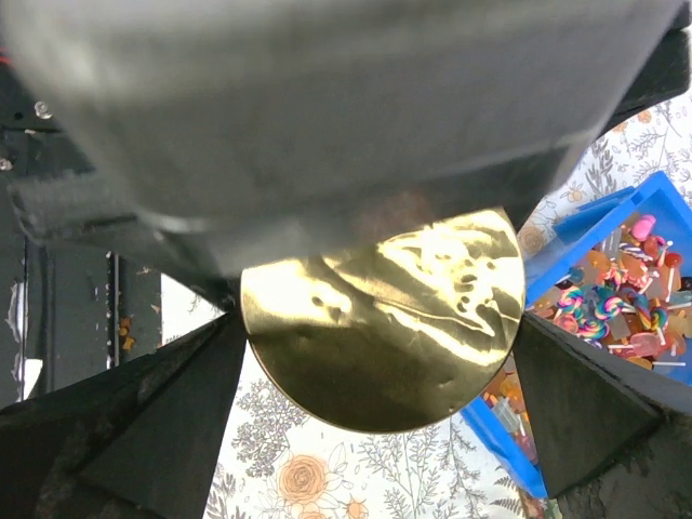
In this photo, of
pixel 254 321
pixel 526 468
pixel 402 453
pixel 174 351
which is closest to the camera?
pixel 174 351

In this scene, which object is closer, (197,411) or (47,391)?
(197,411)

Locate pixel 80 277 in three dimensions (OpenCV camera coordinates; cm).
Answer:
(-21.5, 1.5, 39.4)

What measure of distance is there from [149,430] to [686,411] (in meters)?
0.09

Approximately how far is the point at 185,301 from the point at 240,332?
0.900 feet

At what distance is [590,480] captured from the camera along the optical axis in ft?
0.29

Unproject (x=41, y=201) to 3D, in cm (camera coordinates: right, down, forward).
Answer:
(-5.1, -1.0, 8.2)

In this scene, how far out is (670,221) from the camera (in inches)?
14.57

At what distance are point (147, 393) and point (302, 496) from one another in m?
0.35

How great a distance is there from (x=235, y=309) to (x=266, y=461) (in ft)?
0.96

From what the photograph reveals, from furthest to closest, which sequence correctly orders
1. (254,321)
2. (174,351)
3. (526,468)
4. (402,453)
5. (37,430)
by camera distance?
(402,453) > (526,468) > (254,321) > (174,351) > (37,430)

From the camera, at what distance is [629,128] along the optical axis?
1.625 ft

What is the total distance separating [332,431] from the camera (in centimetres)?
40.5

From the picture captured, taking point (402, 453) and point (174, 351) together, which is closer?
point (174, 351)

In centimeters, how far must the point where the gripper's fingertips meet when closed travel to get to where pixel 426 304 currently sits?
2.2

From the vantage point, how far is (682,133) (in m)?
0.51

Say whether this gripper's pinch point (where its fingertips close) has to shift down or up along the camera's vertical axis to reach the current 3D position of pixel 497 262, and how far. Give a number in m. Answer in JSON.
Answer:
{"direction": "up", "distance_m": 0.019}

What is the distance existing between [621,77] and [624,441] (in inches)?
2.66

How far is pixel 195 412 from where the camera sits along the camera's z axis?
11.4cm

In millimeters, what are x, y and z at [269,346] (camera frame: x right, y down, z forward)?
(-21, 24, 130)

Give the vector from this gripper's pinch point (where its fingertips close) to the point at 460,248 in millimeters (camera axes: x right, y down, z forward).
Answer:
(23, -23, -16)

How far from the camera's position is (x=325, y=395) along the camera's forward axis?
0.13m

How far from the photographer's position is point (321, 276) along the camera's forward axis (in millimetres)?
130

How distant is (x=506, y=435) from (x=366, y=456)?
4.82 inches

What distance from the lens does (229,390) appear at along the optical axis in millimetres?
139

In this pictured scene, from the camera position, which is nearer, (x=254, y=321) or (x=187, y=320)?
(x=254, y=321)

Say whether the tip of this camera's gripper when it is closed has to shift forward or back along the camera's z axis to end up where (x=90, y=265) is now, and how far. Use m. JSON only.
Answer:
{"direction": "forward", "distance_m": 0.247}
